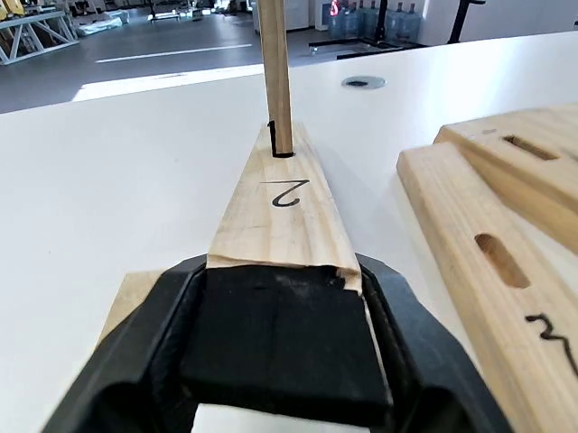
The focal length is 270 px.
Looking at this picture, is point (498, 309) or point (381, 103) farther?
point (381, 103)

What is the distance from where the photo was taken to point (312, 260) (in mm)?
77

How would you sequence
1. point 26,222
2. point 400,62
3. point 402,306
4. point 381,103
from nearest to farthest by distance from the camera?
point 402,306, point 26,222, point 381,103, point 400,62

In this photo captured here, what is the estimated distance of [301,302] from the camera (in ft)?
0.22

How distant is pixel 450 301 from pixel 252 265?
0.339ft

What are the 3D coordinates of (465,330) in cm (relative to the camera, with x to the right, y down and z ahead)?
(7.6, 4.0, 11.8)

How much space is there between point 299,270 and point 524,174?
16.5 cm

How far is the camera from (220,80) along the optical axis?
0.41m

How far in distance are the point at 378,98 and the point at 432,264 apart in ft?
0.82

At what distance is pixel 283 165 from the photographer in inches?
4.98

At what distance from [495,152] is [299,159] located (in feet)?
0.44

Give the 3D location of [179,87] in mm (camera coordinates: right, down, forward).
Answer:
(-158, -215, 397)

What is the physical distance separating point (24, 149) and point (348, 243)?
363mm

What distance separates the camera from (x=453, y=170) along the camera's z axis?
0.567ft

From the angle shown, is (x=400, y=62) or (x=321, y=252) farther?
(x=400, y=62)

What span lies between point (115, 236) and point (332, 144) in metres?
0.19

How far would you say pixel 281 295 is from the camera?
0.07 metres

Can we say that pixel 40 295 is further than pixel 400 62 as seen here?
No

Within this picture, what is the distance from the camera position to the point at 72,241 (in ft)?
0.58

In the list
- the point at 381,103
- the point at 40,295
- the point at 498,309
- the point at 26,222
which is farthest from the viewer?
the point at 381,103

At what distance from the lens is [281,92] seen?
112mm

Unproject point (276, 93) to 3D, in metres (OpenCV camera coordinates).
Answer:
(-0.005, -0.058, 0.112)

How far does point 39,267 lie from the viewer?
16.2cm
